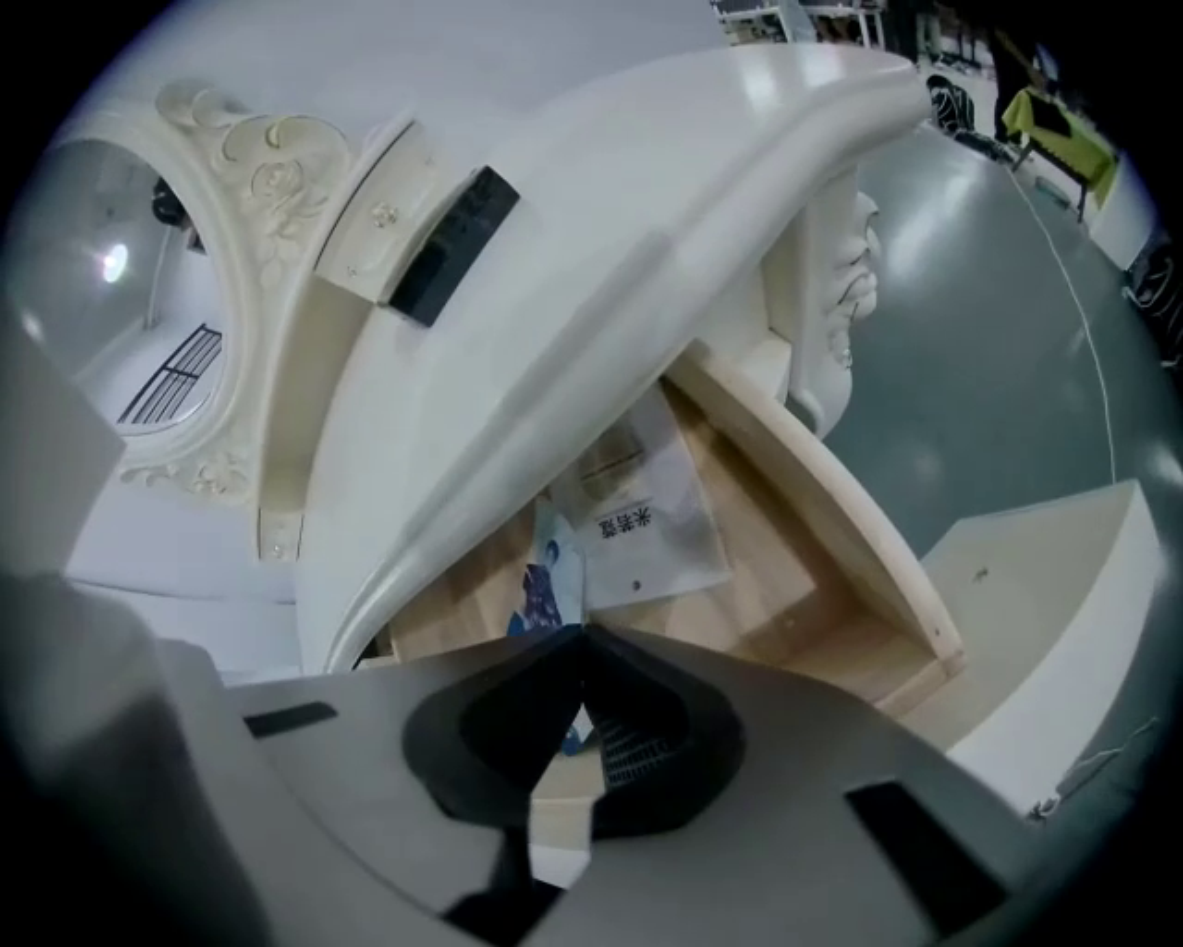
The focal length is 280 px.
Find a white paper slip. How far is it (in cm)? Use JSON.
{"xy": [634, 502], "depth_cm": 18.3}
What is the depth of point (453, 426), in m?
0.066
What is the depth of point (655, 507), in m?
0.175
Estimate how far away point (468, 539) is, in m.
0.073
